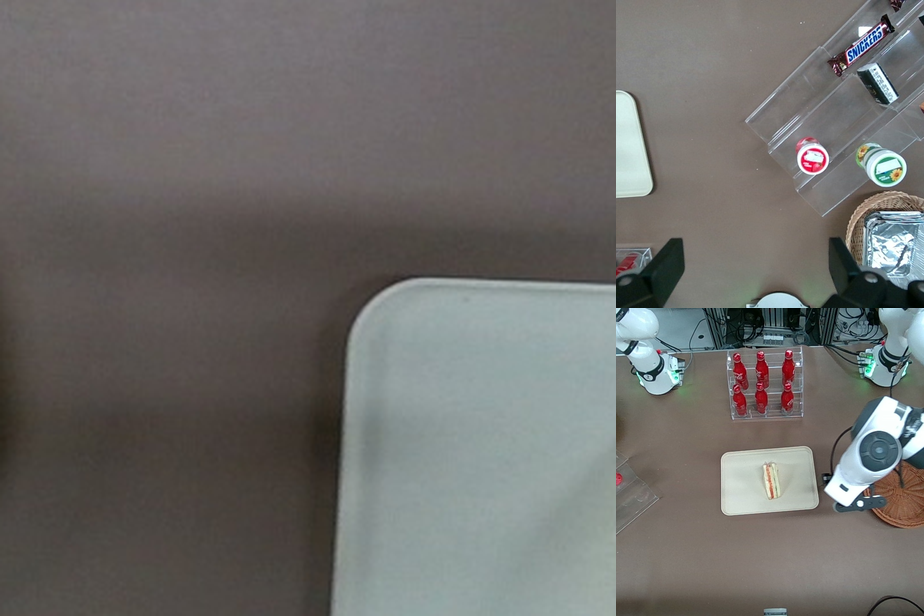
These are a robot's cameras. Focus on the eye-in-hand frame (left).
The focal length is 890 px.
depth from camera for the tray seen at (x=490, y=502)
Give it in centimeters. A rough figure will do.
Close to 43 cm.

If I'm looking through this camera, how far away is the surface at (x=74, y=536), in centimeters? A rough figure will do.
Maybe 43 cm.

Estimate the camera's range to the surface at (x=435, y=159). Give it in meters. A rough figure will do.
I'd estimate 0.39 m.

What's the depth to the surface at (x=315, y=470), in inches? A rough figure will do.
17 in from the camera.

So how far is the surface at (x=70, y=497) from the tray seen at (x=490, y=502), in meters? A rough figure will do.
Best guess: 0.21 m.

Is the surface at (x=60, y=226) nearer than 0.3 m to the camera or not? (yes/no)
no

